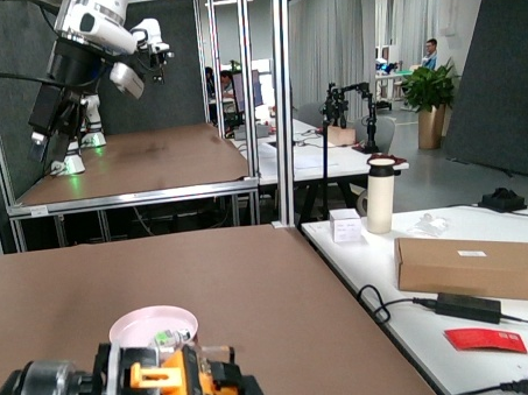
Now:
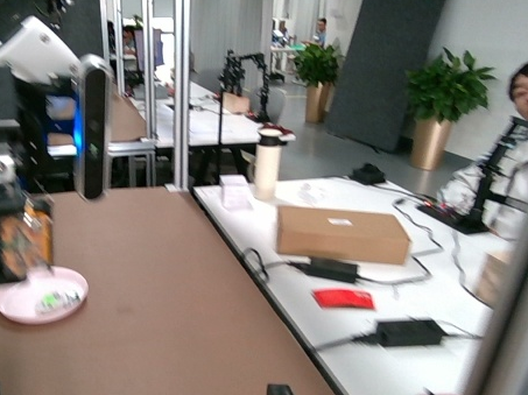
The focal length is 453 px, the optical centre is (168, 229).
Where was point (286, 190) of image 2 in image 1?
[403, 222]
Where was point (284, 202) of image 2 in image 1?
[403, 234]
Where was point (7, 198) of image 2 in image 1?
moved
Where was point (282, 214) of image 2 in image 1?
[401, 248]
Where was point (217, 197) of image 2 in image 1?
[326, 232]
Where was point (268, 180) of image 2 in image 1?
[383, 211]
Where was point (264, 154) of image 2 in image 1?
[376, 185]
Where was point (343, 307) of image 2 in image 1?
[485, 349]
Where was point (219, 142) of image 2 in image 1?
[325, 176]
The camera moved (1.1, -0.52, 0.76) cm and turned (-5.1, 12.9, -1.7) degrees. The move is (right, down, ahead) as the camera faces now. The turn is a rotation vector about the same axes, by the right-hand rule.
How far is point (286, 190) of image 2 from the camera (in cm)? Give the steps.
Same point in image 1: (403, 222)
Lens distortion: small
With the camera's turn undone = (403, 222) rotated by (5.1, -12.9, 1.7) degrees = (287, 189)
Parallax in x = 287 − 286 = 1 px, too small to triangulate
Depth by eye ≈ 149.2 cm
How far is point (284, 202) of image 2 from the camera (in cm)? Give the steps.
Same point in image 1: (403, 234)
Lens distortion: small
With the camera's turn undone = (403, 234) rotated by (5.1, -12.9, 1.7) degrees = (286, 200)
Parallax in x = 286 − 284 = 2 px, too small to triangulate
Depth by eye ≈ 140.6 cm
